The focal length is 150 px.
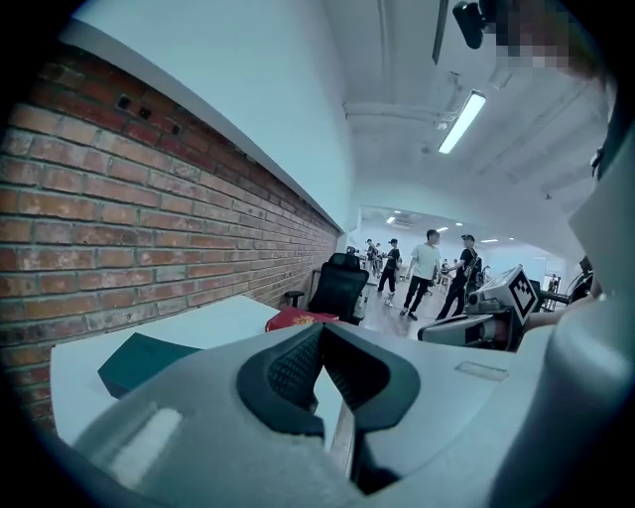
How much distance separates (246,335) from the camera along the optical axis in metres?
0.44

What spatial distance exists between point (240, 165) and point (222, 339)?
70.4 cm

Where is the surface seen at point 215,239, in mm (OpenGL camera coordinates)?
(-432, 49, -554)

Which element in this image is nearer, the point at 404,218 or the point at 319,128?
the point at 319,128

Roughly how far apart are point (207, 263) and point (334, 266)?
1238 mm

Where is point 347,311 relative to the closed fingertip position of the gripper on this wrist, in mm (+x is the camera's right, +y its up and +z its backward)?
(265, -521, -1258)

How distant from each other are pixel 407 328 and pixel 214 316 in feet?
8.86

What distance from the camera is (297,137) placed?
72.2cm

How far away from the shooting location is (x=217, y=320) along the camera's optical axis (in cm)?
46.9

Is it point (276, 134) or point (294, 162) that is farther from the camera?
point (294, 162)

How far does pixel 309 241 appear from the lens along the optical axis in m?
1.60

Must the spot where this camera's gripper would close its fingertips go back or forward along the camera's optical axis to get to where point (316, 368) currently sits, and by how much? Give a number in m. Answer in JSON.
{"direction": "back", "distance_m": 0.027}

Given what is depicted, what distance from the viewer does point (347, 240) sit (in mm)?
3241

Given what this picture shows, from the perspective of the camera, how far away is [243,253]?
72.7 centimetres

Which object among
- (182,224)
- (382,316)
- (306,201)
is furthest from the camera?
(382,316)

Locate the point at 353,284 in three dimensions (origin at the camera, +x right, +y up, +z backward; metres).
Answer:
(0.343, -0.329, -1.455)

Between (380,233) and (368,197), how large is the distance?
2.10m

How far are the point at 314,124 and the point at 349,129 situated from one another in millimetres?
1500

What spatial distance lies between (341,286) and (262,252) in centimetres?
90.4

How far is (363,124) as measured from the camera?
6.313 feet

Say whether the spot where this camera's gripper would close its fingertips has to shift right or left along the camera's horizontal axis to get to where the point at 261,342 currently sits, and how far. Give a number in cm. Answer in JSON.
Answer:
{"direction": "left", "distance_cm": 3.9}

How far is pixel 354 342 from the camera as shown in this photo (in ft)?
0.23

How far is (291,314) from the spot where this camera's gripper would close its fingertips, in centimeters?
51.5

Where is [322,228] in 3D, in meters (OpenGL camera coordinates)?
(0.049, 0.307, -2.002)

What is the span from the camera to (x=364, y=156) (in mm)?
2855

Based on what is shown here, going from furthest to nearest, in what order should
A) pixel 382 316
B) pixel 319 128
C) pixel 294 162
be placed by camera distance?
1. pixel 382 316
2. pixel 319 128
3. pixel 294 162

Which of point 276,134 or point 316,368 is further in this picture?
point 276,134
